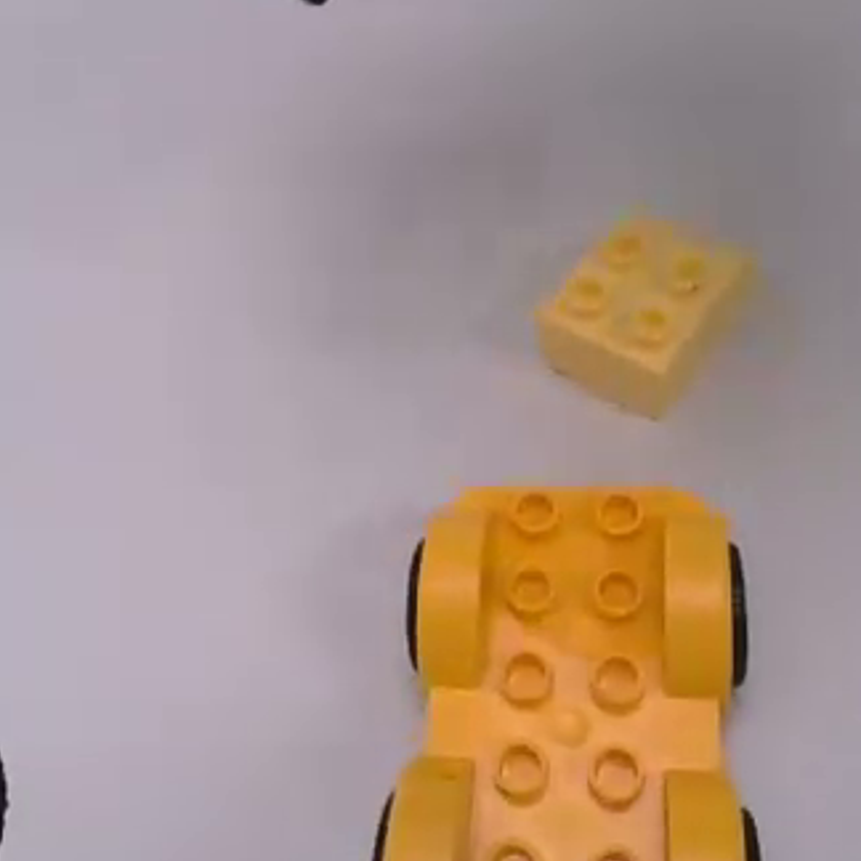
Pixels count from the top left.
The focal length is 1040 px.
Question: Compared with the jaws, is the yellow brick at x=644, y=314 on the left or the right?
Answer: Right, that's it.

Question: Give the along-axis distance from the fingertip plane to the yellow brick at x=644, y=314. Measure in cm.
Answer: Around 13.8 cm to go.

